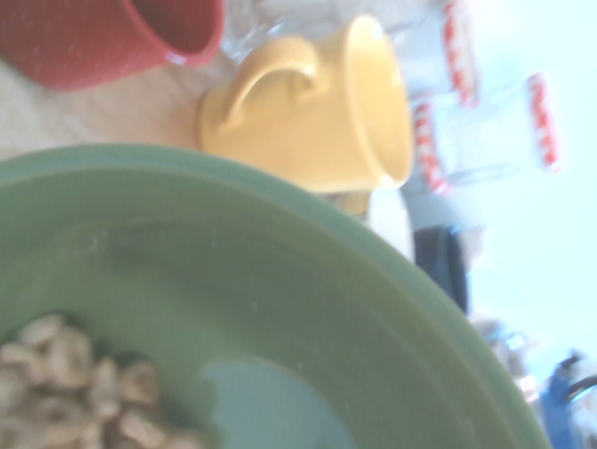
Depth reading at the point at (25, 96)? (in cm) Tell me briefly.
Answer:
I'd estimate 33.0 cm.
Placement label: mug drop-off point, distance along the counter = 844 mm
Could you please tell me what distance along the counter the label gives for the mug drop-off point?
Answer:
The label gives a distance of 844 mm along the counter for the mug drop-off point.
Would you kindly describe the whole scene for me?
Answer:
The photo is a blurry, sideways close-up of a light countertop with several colourful kitchen items on it. A large green bowl holding some beige ring-shaped pieces fills the foreground, with a yellow mug and a red container beyond it. Clear containers with red-and-white trim and a blue object are visible towards the right.
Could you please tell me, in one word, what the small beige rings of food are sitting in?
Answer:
Bowl
Checking: how far is the yellow mug at (312, 116) from my camera right now? (in cm) Tell me briefly.
Answer:
It's 38.4 cm away.
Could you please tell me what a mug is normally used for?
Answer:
A mug is normally used for drinking beverages such as coffee or tea.
